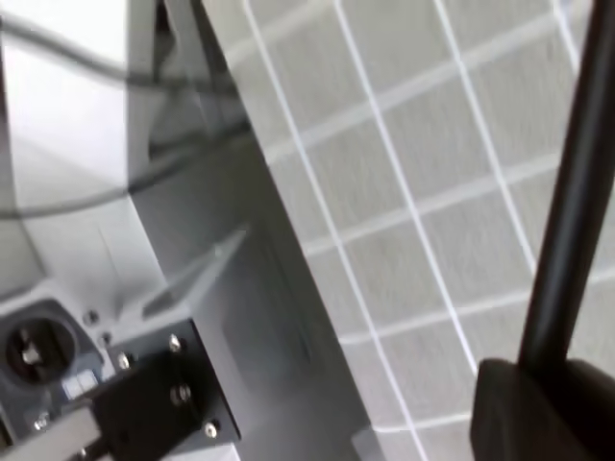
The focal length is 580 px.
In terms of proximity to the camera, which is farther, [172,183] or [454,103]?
[172,183]

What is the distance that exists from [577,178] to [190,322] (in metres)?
0.263

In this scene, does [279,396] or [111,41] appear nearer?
[111,41]

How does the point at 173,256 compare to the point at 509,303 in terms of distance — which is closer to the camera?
the point at 509,303

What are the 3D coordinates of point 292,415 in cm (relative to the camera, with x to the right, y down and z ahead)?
(-0.4, 14.8, 51.6)

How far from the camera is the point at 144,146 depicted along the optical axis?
16.98 inches

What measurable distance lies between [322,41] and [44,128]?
25.2 cm

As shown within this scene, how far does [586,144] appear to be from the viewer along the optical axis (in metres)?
0.083

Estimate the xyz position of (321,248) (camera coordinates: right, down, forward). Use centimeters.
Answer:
(1.2, 0.0, 28.6)

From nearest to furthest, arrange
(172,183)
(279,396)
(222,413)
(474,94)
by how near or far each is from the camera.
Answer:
(474,94) → (222,413) → (279,396) → (172,183)

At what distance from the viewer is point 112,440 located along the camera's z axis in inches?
11.15

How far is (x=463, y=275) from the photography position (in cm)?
25.9

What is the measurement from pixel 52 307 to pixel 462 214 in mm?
304

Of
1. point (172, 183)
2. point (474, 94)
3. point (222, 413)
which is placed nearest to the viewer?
point (474, 94)

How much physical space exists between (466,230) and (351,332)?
0.254 ft

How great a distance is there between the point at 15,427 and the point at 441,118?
1.221ft

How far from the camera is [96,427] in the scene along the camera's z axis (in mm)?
278

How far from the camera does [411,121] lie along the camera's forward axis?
25.4cm

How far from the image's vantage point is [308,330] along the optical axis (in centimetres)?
55.0

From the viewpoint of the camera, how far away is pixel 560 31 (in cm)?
22.3

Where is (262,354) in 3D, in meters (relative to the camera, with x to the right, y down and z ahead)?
(-0.025, 0.076, 0.415)

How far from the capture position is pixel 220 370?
0.329 m

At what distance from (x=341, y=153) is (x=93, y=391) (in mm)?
170
